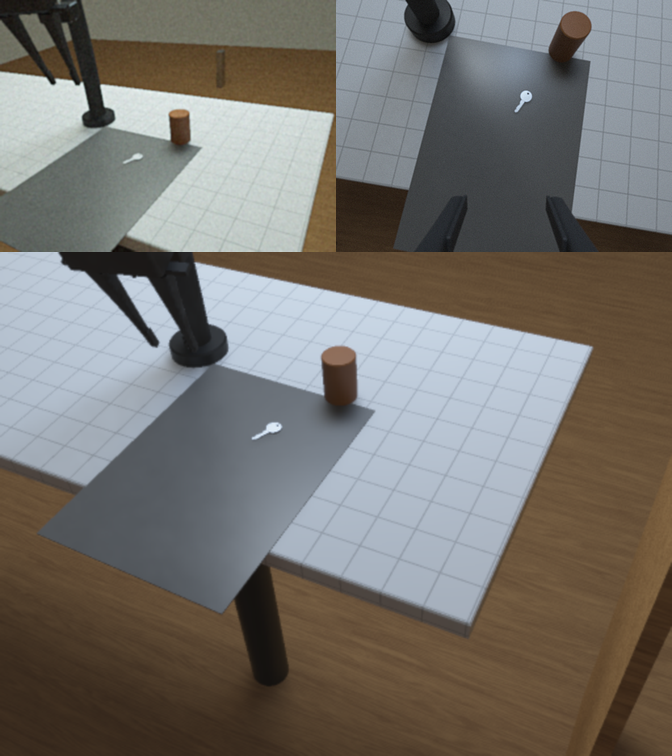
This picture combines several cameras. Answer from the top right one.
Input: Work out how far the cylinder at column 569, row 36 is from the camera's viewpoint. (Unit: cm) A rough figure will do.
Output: About 26 cm
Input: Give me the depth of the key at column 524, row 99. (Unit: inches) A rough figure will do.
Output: About 12 in
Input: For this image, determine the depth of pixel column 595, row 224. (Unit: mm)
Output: About 1167 mm
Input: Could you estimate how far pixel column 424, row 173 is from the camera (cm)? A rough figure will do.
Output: About 29 cm
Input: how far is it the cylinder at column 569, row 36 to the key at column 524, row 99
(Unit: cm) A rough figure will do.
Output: About 12 cm
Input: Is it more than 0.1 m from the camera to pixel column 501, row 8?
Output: Yep
